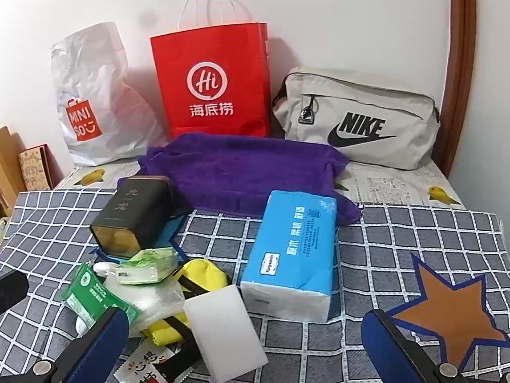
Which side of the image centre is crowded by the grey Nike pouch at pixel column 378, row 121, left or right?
Right.
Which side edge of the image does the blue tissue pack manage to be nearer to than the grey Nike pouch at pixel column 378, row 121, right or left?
Left.
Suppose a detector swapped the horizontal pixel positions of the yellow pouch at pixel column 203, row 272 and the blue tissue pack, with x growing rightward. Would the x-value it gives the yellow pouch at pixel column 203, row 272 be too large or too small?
Too large.
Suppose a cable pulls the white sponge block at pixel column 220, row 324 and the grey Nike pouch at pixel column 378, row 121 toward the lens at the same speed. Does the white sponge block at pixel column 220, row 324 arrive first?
Yes.
